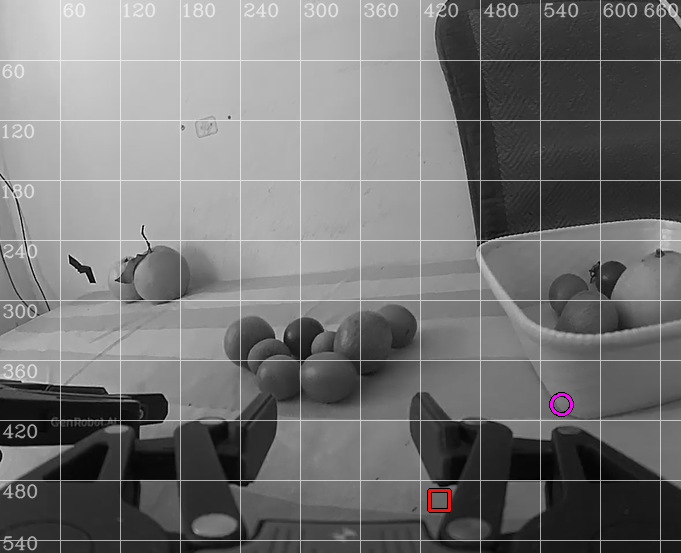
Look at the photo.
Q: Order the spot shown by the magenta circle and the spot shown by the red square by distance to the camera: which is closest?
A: the spot shown by the red square
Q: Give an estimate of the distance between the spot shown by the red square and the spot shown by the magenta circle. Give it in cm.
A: 7.6 centimetres
